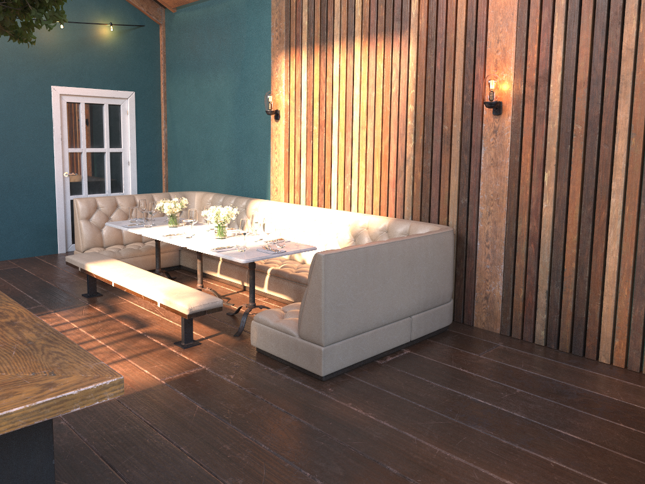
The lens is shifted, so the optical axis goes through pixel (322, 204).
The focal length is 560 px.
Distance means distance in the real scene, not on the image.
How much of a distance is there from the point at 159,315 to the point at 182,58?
4.27m

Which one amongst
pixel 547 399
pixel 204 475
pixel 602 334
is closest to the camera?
pixel 204 475

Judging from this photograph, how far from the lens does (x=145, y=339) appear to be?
437 centimetres

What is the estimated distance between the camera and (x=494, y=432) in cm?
305

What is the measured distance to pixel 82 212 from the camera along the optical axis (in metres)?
6.36

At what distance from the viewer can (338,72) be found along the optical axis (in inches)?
224

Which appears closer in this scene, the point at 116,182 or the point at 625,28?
the point at 625,28

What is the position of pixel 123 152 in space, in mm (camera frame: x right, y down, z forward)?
(-2854, -740, 8005)

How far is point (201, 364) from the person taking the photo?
3.90m

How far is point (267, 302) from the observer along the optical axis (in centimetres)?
540

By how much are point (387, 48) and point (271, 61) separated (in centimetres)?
173

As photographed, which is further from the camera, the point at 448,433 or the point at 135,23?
the point at 135,23

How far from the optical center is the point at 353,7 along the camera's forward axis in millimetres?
5480

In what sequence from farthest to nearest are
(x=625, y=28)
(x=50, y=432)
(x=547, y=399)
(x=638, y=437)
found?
(x=625, y=28) → (x=547, y=399) → (x=638, y=437) → (x=50, y=432)

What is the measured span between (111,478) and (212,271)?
3.61 meters

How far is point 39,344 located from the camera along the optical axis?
156 centimetres

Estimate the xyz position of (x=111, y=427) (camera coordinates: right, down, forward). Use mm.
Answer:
(-1150, 1218, 3042)

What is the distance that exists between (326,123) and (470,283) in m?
2.24

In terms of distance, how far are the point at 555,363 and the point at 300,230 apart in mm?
2826

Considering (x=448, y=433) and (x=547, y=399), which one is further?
(x=547, y=399)

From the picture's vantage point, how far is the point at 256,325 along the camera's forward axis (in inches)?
160

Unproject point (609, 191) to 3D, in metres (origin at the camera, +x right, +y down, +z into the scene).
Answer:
(2.03, -0.09, 3.93)

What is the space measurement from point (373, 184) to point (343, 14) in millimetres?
1725
